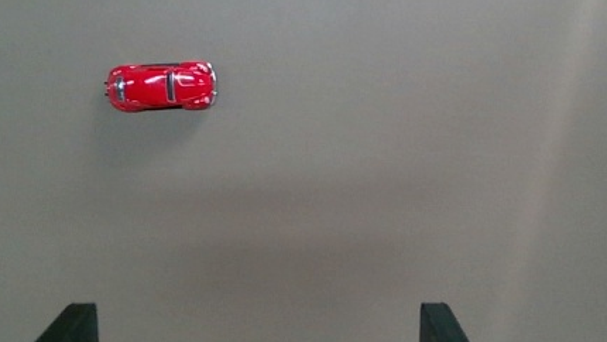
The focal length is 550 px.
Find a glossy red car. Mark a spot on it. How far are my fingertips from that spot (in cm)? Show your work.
Where the fingertips would meet: pixel (260, 312), depth ≈ 16.4 cm
Glossy red car: pixel (139, 85), depth ≈ 53.3 cm
Ahead = object depth - fingertip depth = 53.3 - 16.4 = 36.9 cm
Right of the fingertips ≈ -14.2 cm
Down from the fingertips ≈ -8.1 cm
Total distance = √(ahead² + right² + down²) = √(36.9² + (-14.2)² + (-8.1)²) = 40.4 cm
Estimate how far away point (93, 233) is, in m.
0.577
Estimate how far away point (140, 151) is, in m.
0.571
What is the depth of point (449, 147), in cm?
57.6
